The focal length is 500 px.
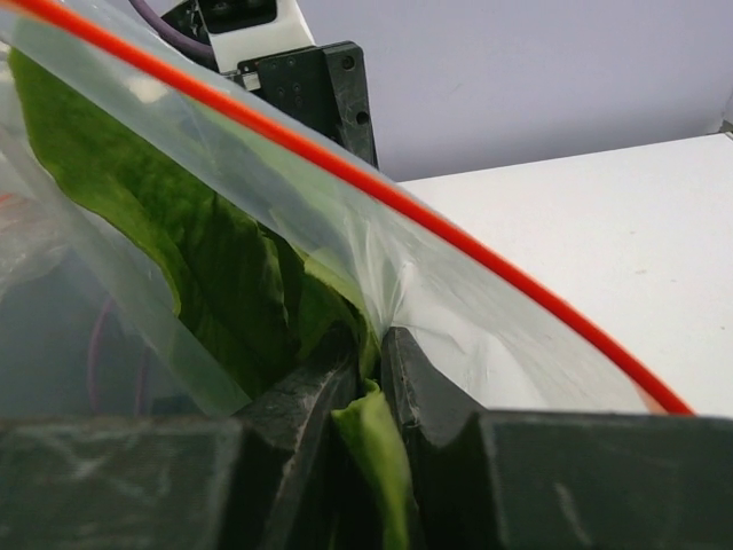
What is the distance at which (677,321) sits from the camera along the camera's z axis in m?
0.521

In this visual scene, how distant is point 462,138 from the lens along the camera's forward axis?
771 mm

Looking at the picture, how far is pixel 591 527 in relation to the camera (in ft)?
0.094

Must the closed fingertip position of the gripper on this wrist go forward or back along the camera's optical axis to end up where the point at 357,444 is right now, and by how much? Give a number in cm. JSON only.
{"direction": "back", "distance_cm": 6.9}

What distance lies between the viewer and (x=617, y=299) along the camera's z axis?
55.2cm

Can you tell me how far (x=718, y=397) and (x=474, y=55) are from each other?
516 mm

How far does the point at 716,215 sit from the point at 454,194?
1.138 ft

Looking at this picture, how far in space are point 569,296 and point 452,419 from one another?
536 mm

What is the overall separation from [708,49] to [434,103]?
1.369 feet

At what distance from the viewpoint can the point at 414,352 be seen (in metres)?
0.115

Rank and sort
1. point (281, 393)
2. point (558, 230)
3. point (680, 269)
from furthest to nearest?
point (558, 230) > point (680, 269) > point (281, 393)

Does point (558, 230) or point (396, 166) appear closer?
point (558, 230)

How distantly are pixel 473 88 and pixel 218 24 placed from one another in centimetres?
52.9

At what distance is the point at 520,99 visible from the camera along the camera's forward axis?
73.8cm

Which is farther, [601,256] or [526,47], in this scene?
[526,47]

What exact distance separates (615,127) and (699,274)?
0.327 m

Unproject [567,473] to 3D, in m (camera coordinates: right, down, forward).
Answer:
(0.013, 0.013, 0.031)

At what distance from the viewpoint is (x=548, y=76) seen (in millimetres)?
717

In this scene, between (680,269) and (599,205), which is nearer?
(680,269)

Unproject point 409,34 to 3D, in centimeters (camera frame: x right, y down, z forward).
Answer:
(5.8, -32.4, 66.1)

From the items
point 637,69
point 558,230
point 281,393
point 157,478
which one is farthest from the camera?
point 637,69

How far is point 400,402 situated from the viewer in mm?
87

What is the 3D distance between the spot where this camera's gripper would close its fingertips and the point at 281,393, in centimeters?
6.2

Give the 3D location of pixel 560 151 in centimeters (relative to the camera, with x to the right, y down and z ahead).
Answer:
(32.2, -20.4, 80.7)

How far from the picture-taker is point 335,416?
82 millimetres

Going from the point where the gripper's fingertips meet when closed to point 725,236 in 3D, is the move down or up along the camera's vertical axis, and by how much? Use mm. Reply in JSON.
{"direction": "up", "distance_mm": 66}

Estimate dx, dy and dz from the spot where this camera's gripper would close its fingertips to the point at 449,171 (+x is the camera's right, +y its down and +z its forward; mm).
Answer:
(136, -188, 659)
